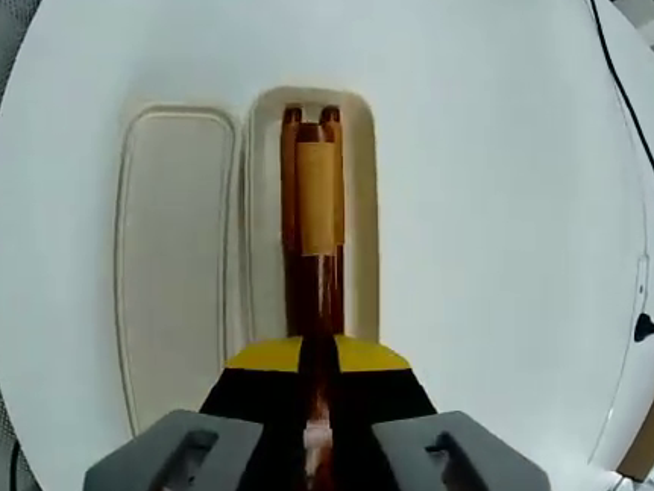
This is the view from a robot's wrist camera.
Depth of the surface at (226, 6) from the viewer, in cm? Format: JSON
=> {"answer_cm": 13.0}
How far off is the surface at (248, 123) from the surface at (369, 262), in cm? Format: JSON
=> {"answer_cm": 8.1}
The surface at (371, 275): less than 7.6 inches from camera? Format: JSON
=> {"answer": true}
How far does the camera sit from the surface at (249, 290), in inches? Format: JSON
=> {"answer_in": 5.3}
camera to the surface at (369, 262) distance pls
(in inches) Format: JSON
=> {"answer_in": 5.2}
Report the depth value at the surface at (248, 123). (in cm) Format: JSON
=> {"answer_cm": 13.3}
